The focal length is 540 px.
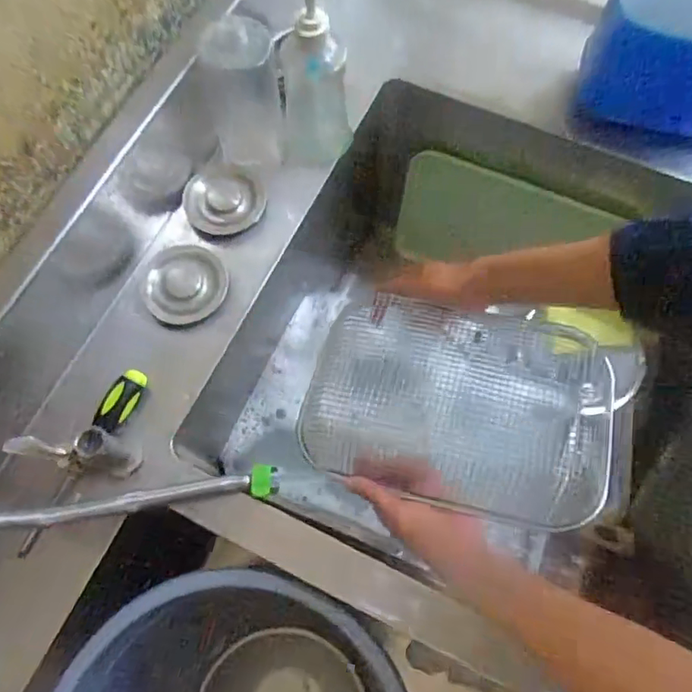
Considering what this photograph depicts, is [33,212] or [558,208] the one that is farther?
[558,208]

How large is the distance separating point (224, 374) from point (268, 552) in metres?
0.276

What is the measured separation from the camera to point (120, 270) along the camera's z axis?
22.40 inches

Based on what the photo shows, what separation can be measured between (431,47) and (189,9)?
0.304 m

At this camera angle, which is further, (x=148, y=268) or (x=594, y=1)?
(x=594, y=1)

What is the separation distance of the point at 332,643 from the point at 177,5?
69.7 centimetres

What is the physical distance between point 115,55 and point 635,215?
591mm

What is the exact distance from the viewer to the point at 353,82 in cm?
73.1

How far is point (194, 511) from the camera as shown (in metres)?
0.463

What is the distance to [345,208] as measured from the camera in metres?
0.815

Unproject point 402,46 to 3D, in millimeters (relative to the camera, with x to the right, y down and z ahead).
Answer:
(70, -373, 686)

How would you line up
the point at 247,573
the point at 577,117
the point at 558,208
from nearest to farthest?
1. the point at 247,573
2. the point at 577,117
3. the point at 558,208

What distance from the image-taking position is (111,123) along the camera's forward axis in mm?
531

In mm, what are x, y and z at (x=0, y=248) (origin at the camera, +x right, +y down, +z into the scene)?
(-296, -83, 460)

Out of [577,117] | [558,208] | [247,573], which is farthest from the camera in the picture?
[558,208]

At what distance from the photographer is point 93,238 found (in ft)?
1.810

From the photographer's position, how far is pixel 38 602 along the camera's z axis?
0.535 m

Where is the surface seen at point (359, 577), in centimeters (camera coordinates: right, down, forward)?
(1.1, 19.7, 45.2)

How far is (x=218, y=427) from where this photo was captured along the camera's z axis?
669mm

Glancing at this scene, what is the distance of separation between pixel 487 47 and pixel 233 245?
41.1cm

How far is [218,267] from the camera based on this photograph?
562mm

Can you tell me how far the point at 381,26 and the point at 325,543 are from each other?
1.978 feet
